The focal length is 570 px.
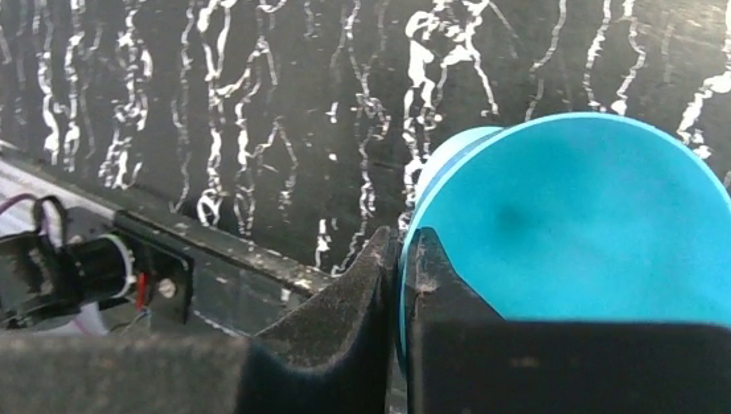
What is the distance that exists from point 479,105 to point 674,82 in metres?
0.123

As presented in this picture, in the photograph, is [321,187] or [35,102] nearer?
[321,187]

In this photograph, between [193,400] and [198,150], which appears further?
[198,150]

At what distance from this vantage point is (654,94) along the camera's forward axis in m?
0.313

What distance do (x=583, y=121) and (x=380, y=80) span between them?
0.293 meters

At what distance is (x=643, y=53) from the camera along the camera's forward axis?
31.3 centimetres

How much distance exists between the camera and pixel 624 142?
140mm

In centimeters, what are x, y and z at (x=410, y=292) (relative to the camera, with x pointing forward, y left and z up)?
(9.9, -0.8, -1.5)

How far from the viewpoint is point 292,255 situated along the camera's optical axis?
50.0 centimetres

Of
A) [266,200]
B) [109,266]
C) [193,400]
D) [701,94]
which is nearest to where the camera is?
[193,400]

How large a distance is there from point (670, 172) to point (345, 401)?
0.381 feet

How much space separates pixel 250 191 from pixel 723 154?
0.370 m

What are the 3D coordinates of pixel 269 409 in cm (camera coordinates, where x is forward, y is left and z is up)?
(4.4, 0.7, -1.5)

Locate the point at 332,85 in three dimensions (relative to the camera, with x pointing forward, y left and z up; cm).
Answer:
(44.4, 2.4, 9.4)

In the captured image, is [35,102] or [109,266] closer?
[109,266]

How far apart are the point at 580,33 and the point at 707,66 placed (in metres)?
0.075

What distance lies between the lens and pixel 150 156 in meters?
0.586

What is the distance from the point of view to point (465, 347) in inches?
1.31

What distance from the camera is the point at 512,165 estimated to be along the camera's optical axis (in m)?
0.169

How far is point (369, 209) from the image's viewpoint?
44.5 centimetres

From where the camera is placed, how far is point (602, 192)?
6.32 inches

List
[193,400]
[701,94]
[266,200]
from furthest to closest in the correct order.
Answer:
1. [266,200]
2. [701,94]
3. [193,400]

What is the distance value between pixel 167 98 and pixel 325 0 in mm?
205
